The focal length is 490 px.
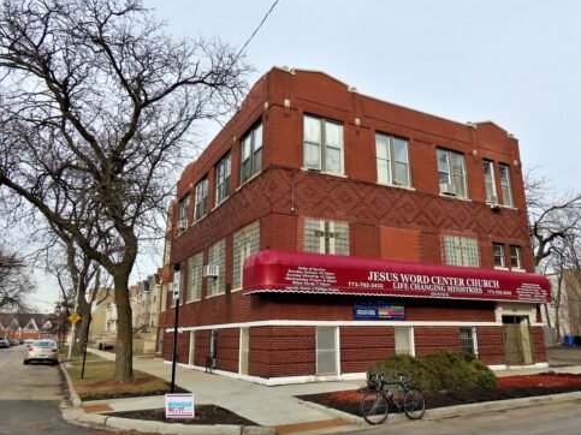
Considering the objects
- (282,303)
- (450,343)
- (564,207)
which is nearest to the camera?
(282,303)

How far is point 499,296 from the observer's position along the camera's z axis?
68.4 feet

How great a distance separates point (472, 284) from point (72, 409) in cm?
1505

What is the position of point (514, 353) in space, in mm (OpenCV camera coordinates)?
(10136, 6180, 22030)

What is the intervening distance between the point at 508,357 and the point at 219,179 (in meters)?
15.9

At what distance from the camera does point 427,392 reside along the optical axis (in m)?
13.0

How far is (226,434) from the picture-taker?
9710 millimetres

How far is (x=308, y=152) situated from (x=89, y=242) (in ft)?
29.0

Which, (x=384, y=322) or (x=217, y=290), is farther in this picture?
(x=217, y=290)

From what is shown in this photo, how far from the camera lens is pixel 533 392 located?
13649 mm

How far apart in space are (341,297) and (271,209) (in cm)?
399

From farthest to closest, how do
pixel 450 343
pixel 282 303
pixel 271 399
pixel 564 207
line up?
pixel 564 207 → pixel 450 343 → pixel 282 303 → pixel 271 399

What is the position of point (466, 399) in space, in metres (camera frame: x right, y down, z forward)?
(4.44, 4.60, 12.35)

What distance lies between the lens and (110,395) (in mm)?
14081

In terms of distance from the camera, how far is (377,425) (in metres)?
10.4

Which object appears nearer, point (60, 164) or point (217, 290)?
point (60, 164)

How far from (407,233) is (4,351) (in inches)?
2621

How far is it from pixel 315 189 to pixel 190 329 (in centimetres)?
1179

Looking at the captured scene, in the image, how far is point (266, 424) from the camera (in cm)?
1027

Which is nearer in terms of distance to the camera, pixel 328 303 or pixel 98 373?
pixel 328 303

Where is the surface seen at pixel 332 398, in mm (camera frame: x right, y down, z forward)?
(1107, 4723, 12937)

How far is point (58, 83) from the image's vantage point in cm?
1649

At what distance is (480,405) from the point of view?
471 inches
